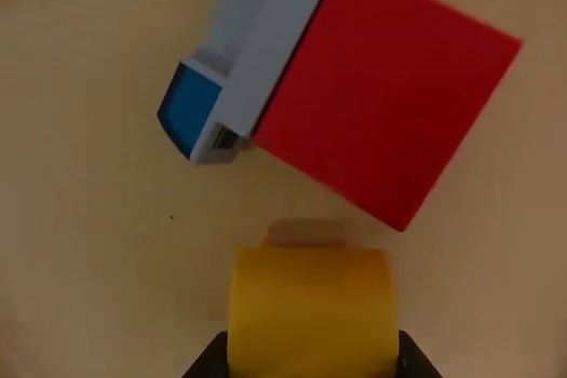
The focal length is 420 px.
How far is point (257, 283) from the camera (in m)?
0.082
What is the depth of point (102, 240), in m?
0.099
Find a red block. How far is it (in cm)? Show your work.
Location: (393, 75)
Endpoints: (330, 187), (433, 0)
Apparent span = √((433 − 330)² + (187 − 0)²) = 213 px
Physical span ≈ 3.2 cm
Distance from the camera = focal length × physical span / apparent span = 420 × 3.2 / 213 = 6.3 cm
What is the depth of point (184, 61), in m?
0.077
